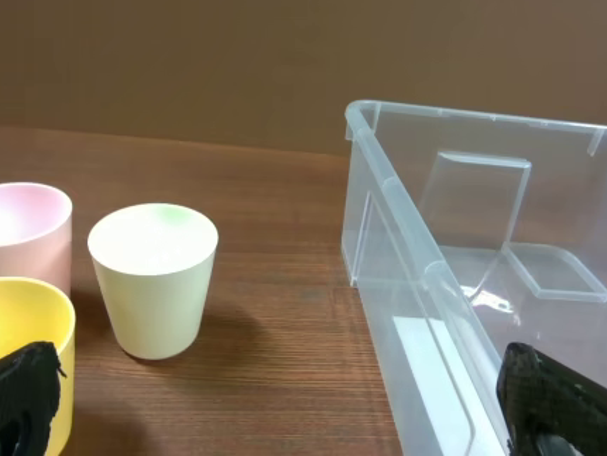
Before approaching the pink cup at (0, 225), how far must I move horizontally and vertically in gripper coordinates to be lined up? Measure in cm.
left by 19.7 cm, down by 8.3 cm
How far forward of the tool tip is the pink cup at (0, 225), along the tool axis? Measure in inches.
8.2 in
